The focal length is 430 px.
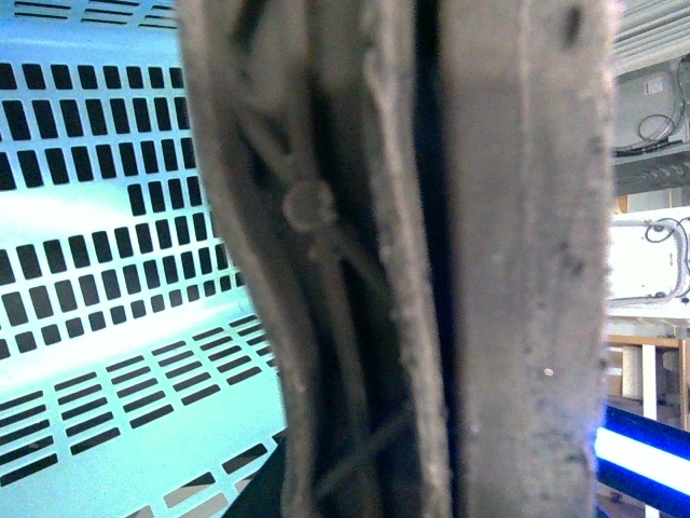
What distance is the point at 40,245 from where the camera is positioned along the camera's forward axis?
0.248m

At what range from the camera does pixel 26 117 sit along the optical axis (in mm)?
228

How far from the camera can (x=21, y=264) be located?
0.245 m

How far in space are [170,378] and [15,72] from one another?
0.190 m

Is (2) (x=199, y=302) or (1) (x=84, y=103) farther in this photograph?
(2) (x=199, y=302)

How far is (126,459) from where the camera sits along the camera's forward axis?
22.3 cm

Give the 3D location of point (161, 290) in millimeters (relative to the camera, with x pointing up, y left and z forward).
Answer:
(-18, 128, 299)

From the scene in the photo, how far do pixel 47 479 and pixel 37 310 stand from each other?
9.9cm

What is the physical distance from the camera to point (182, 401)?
25.9 cm

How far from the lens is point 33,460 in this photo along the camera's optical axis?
8.68 inches

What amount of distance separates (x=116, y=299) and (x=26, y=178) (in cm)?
8.9

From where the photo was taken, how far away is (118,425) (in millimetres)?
242

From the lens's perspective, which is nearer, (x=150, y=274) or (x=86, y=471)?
(x=86, y=471)

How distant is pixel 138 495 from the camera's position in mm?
205

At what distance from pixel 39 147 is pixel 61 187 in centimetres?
2.4

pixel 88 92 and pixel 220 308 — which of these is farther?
pixel 220 308

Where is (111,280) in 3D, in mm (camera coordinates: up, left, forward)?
(-10, 151, 278)

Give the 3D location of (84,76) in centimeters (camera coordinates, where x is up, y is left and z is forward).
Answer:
(10.6, 14.6, 23.9)

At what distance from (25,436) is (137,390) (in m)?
0.059

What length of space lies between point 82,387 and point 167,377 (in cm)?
5.1

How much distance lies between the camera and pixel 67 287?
263mm
